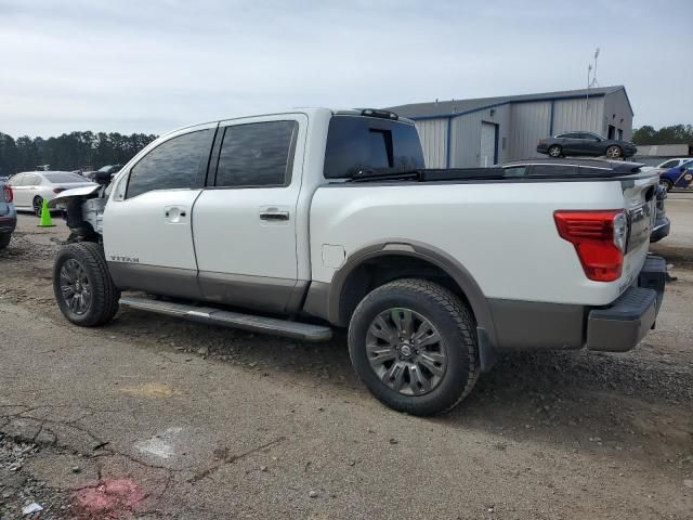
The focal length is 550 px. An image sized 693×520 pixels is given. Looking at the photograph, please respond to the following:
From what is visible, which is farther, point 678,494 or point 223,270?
point 223,270

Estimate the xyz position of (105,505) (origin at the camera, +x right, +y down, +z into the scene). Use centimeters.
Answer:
(-115, 117, 262)

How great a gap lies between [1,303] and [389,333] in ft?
17.4

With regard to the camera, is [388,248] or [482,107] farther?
[482,107]

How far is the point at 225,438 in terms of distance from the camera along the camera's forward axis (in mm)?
3252

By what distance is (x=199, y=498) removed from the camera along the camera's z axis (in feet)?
8.75

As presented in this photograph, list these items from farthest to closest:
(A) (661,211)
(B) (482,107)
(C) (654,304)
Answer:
1. (B) (482,107)
2. (A) (661,211)
3. (C) (654,304)

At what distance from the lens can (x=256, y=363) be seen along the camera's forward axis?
177 inches

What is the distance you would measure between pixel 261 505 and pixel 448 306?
1.51 m

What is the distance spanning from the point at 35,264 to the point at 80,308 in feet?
15.0

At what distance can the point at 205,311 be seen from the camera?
14.5 ft

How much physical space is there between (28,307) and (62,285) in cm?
117

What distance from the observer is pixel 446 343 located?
10.7 feet

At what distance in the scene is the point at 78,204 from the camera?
550cm

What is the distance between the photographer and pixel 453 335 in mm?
3238

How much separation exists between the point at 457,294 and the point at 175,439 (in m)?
1.94

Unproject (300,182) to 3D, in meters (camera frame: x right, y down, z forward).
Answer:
(-0.32, -0.54, 3.87)

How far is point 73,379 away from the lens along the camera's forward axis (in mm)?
4145

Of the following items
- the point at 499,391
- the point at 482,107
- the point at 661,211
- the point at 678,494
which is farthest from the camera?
the point at 482,107

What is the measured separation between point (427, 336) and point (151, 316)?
3543mm

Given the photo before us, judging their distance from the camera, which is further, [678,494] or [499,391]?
[499,391]

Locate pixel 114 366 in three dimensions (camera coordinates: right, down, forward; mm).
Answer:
(-1863, 855, 4414)

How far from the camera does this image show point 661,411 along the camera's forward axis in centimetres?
354
